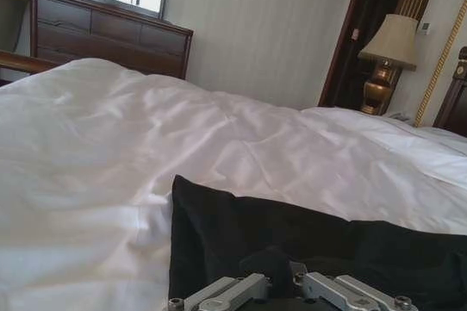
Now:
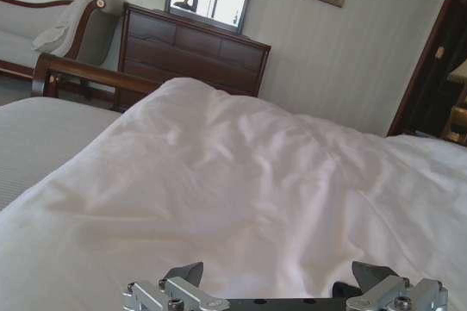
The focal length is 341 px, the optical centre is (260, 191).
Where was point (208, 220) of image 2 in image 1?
[82, 156]
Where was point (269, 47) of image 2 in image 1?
[191, 32]
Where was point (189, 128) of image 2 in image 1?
[84, 95]
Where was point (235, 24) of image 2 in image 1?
[157, 10]
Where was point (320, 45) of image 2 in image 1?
[243, 29]
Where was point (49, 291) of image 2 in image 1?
out of view
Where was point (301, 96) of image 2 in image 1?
[230, 81]
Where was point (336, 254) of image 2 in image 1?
[198, 177]
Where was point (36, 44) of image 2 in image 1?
out of view
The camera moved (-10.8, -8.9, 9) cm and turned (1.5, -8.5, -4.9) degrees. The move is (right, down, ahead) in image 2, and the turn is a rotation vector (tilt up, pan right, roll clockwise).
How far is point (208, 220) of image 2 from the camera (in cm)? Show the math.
Match in image 1: (82, 156)
Lens distortion: small
With the camera's turn undone = (82, 156) rotated by (-1.5, 8.5, 4.9) degrees = (145, 155)
Disparity in y = 155 - 220 = -65 px
Pixels from centre = 155 - 191 = -36 px
Depth = (focal length * move down - pixels from centre * move ahead) / disparity = (341 * (-8.9) - (-36) * 9) / (-65) = (-3034.9 - (-324)) / (-65) = -2710.9 / (-65) = 41.7 cm
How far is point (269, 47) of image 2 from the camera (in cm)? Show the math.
Match in image 1: (191, 32)
Lens distortion: small
With the camera's turn undone = (191, 32) rotated by (-1.5, 8.5, 4.9) degrees = (256, 42)
Disparity in x = 256 - 269 = -13 px
Pixels from centre = 256 - 260 = -4 px
Depth = (focal length * move right - pixels from centre * move ahead) / disparity = (341 * (-10.8) - (-4) * 9) / (-13) = (-3682.8 - (-36)) / (-13) = -3646.8 / (-13) = 280.5 cm
